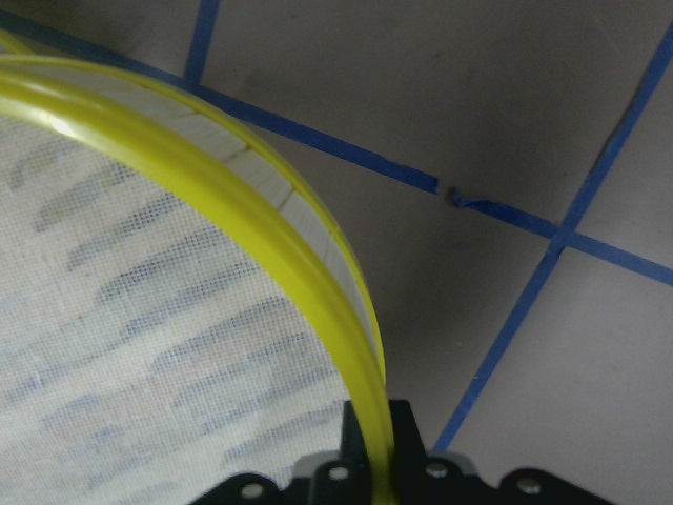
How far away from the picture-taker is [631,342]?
322 millimetres

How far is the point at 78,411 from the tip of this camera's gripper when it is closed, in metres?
0.100

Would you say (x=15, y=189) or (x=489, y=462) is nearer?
(x=15, y=189)

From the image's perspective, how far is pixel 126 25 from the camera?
10.54 inches

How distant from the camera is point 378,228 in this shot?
0.994 ft

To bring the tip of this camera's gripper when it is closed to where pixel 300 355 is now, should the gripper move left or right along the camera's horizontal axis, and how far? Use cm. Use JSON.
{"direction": "left", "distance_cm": 2.4}

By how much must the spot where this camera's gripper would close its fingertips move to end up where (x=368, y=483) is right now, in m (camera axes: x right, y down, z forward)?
(-0.005, -0.007, -0.049)

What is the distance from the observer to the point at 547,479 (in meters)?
0.105

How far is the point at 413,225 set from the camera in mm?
301

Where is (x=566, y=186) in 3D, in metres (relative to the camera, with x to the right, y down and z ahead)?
(0.133, -0.037, 0.289)

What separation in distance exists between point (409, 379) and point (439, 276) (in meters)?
0.080

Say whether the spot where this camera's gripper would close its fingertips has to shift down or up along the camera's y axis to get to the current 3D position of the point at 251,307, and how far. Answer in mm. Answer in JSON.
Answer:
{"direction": "up", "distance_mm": 42}

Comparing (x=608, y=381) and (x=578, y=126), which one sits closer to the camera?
(x=578, y=126)

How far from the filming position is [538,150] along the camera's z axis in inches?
11.10

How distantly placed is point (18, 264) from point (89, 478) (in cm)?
8.3

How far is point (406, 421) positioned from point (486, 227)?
0.184 meters

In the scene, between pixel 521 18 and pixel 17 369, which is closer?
pixel 17 369

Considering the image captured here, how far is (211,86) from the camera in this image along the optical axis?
0.277 metres

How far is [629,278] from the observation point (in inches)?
12.06

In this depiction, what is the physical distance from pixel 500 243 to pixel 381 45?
0.137 m

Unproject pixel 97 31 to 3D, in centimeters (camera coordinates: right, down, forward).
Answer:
(-13.7, -12.2, 26.9)

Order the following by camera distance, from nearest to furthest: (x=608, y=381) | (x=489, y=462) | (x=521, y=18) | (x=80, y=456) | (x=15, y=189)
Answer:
(x=15, y=189) → (x=80, y=456) → (x=521, y=18) → (x=608, y=381) → (x=489, y=462)

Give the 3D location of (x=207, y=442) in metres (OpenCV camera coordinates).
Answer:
(-0.046, 0.066, 0.166)

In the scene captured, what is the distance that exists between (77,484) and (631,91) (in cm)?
32.3

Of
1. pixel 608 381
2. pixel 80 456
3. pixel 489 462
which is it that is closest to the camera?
pixel 80 456

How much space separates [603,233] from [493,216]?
6.8cm

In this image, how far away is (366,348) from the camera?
0.118 meters
